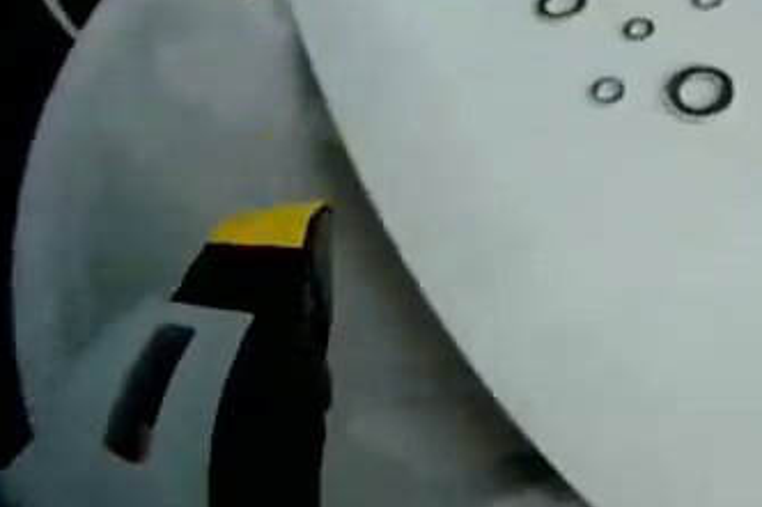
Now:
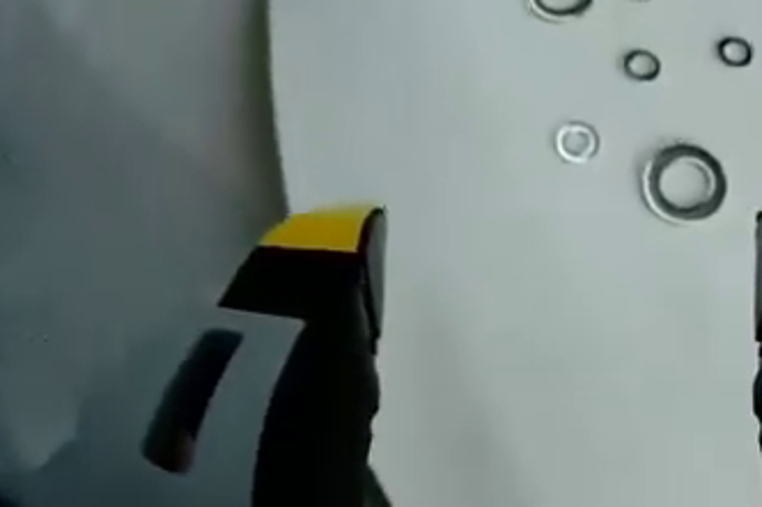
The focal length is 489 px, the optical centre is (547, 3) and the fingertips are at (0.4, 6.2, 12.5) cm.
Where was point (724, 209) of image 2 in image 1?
[737, 101]
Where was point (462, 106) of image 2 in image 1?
[511, 102]
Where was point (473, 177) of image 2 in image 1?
[536, 147]
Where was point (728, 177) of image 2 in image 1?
[732, 79]
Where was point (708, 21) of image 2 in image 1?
out of view
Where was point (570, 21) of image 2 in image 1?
[573, 18]
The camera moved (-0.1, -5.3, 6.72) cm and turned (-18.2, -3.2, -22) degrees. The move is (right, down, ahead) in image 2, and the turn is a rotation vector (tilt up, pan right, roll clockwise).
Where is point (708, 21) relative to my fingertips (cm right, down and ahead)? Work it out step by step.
Same point in image 1: out of view, so can't triangulate
Estimated depth ≈ 23.7 cm
Right of the camera ≈ 8.1 cm
Down from the camera ≈ 0.9 cm
From the fingertips = (right, down, depth) - fingertips = (8.1, 0.9, 23.7) - (0.4, 6.2, 12.5) = (7.7, -5.3, 11.2) cm
Between the fingers? no
